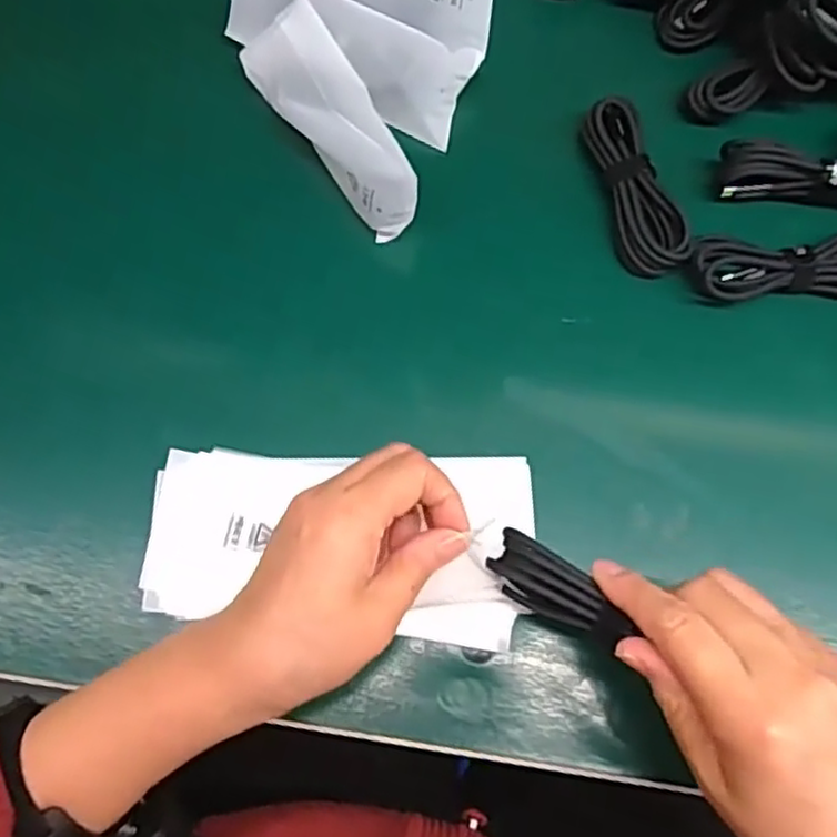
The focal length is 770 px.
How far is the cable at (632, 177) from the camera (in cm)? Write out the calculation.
Opposite edges: (604, 98), (663, 276)
Physical size ≈ 10.4 cm
Size in pixels = √((663 - 604)² + (276 - 98)²) = 188 px
Distance = focal length × physical size / size in pixels = 770 × 10.4 / 188 = 42.6 cm
